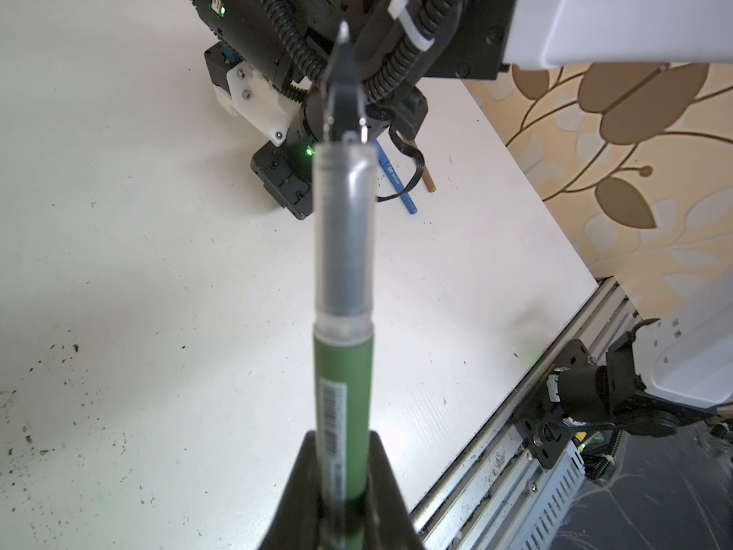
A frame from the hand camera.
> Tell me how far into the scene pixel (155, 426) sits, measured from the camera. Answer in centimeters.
Approximately 23.7 cm
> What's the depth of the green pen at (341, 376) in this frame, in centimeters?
Approximately 5.9 cm
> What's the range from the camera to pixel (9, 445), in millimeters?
Approximately 196 mm
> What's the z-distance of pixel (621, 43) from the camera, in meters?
Approximately 0.134 m
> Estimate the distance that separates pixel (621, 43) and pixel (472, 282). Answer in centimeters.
Approximately 34.1 cm
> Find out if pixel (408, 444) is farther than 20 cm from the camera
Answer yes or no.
Yes
